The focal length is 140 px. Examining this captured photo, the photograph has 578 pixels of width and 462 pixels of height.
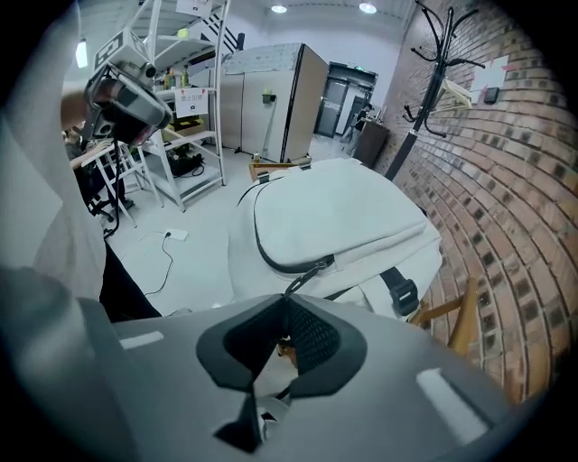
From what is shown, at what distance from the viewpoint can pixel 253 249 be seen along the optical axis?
0.23m

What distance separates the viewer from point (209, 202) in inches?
49.71

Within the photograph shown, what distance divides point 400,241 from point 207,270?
1.00m

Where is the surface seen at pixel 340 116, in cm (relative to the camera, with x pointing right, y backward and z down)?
(191.9, -398.2, -408.7)

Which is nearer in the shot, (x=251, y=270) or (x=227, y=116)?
(x=251, y=270)

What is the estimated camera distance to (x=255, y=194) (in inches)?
12.57

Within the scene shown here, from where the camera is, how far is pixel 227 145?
2384 mm

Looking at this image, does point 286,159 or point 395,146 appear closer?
point 395,146

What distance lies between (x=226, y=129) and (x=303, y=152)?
1590mm

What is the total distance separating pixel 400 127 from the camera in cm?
135.8

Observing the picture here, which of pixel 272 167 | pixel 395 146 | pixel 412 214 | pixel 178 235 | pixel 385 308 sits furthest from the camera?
pixel 395 146

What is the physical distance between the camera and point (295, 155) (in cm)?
231.8

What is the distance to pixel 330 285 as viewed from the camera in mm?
143

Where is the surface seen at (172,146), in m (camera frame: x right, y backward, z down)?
(-0.910, -0.775, -0.641)

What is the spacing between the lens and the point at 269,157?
2.14 metres

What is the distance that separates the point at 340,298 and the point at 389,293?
5.7 centimetres

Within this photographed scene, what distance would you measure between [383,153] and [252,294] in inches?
108.19
